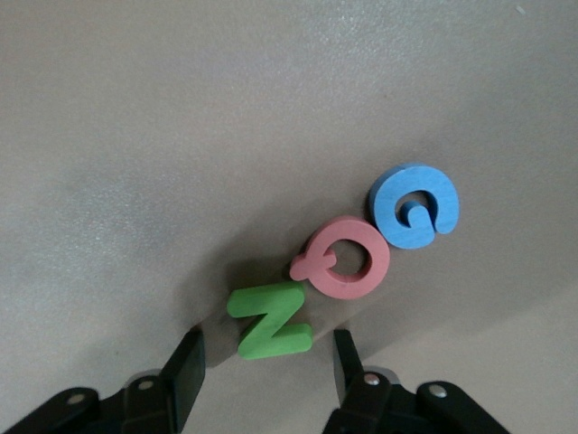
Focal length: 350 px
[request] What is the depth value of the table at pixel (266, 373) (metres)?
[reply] The table at pixel (266, 373) sits about 0.160 m away.
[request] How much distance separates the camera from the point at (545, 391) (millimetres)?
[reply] It's roughly 163 mm from the lens.
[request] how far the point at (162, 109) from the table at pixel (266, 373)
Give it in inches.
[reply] It comes to 4.8 in.
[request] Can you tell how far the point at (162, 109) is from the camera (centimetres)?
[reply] Depth: 12.8 cm.
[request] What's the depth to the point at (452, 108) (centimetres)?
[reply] I'd say 12.8 cm.
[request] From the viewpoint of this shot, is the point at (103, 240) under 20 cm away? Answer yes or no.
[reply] Yes.
